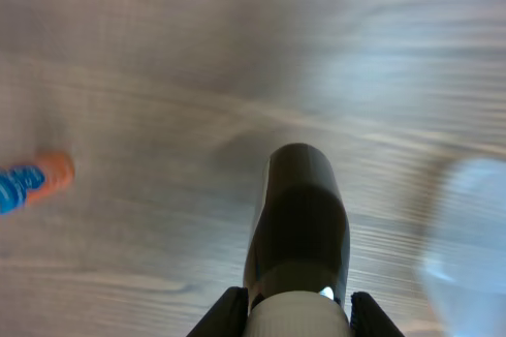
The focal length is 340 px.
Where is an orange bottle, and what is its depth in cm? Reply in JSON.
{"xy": [4, 187], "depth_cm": 19.7}
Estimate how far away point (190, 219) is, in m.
0.270
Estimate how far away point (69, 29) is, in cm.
22.5
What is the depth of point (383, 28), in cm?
22.6
